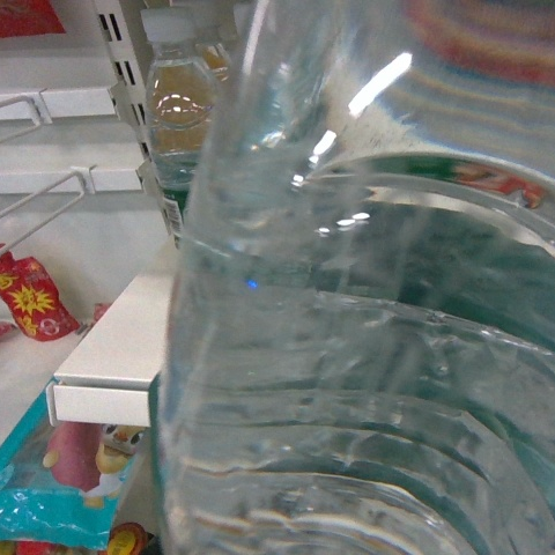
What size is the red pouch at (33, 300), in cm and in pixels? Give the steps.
Actual size ≈ 15.2 cm
Edges: (1, 256), (59, 336)
Size in pixels = √((59 - 1)² + (336 - 256)²) = 99 px
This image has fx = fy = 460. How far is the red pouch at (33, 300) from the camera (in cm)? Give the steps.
Depth = focal length × actual size / size in pixels = 460 × 15.2 / 99 = 70.6 cm
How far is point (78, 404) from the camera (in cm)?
34.5
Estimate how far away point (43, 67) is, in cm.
54.5
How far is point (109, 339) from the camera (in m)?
0.380
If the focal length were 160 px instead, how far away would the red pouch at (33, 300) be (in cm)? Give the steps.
Depth = focal length × actual size / size in pixels = 160 × 15.2 / 99 = 24.6 cm
